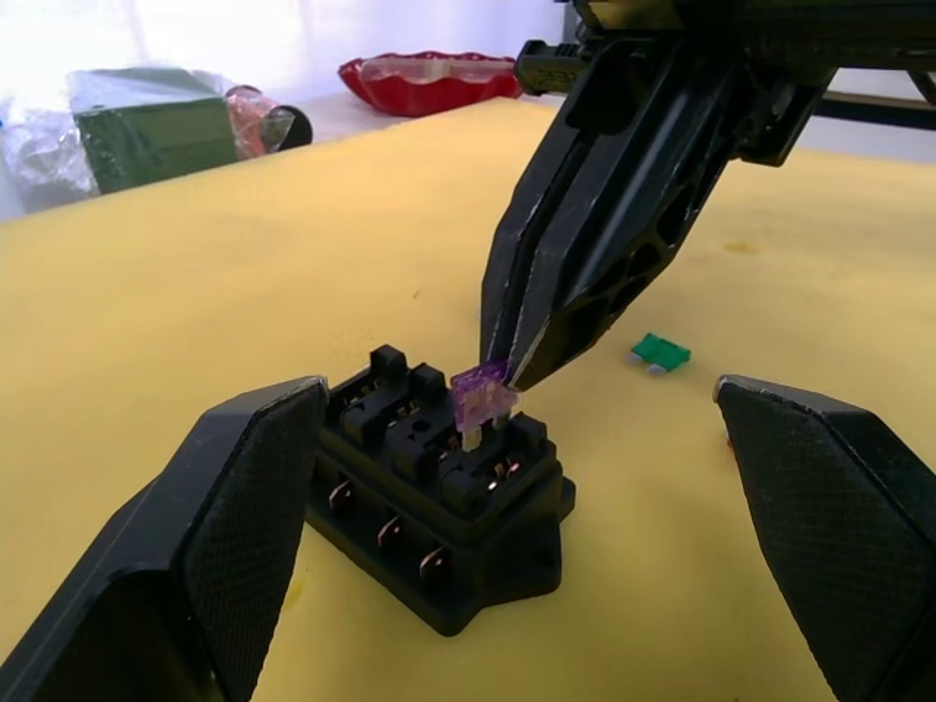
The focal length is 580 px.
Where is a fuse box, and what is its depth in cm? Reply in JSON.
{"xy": [433, 496], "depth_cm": 12.6}
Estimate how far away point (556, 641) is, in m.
0.124
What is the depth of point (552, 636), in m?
0.125
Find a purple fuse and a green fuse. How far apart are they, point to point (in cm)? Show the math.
Purple fuse: at (484, 398), depth ≈ 12.3 cm
Green fuse: at (661, 353), depth ≈ 21.4 cm
Gap across the image ≈ 6.9 cm
Depth gap = 21.4 - 12.3 = 9.1 cm
Distance = sqrt(gap across the image^2 + depth gap^2) = sqrt(6.9^2 + 9.1^2) = 11.4 cm
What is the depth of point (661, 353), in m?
0.214
